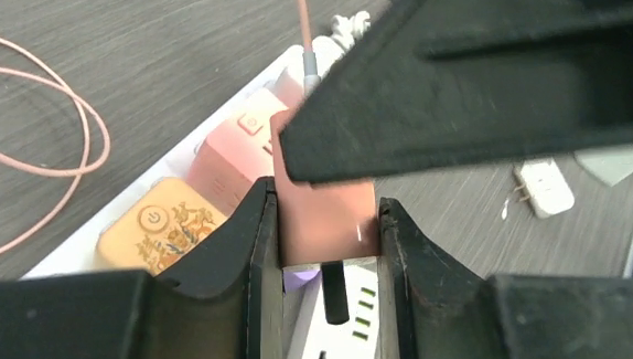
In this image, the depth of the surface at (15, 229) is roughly 302 mm.
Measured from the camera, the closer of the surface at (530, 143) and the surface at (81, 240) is the surface at (530, 143).
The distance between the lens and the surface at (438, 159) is 92 mm.
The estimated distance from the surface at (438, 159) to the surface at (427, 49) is 22 mm.
